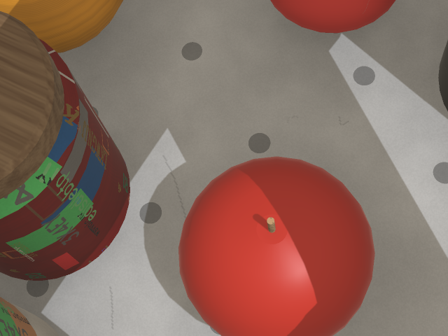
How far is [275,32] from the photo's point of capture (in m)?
0.37

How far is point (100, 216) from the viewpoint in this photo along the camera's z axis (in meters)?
0.31

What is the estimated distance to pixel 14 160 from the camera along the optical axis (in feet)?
0.78

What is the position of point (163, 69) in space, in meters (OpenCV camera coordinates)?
(-0.029, -0.047, 0.367)

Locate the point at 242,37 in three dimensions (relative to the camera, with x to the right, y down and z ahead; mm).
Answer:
(9, -63, 369)

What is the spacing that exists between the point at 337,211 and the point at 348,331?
0.07m

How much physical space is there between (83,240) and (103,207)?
0.02 m

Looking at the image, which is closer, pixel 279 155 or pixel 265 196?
pixel 265 196

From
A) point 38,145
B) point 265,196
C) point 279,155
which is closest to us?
point 38,145

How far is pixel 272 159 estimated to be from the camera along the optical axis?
0.28m

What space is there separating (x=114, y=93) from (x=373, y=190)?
130mm

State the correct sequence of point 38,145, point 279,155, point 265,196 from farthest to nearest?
1. point 279,155
2. point 265,196
3. point 38,145

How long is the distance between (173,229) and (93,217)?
0.156 feet

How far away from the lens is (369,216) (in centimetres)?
33.1

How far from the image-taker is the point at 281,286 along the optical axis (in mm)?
259

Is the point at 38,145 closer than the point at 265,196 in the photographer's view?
Yes

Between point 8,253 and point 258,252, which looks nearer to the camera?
point 258,252

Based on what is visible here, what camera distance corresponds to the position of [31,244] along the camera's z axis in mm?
283

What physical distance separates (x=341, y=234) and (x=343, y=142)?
8.7 centimetres

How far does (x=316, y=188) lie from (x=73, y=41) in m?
0.14

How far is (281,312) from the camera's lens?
0.26 m

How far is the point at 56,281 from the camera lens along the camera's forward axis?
33.5 centimetres

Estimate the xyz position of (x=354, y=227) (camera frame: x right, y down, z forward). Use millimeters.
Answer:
(47, 21, 272)
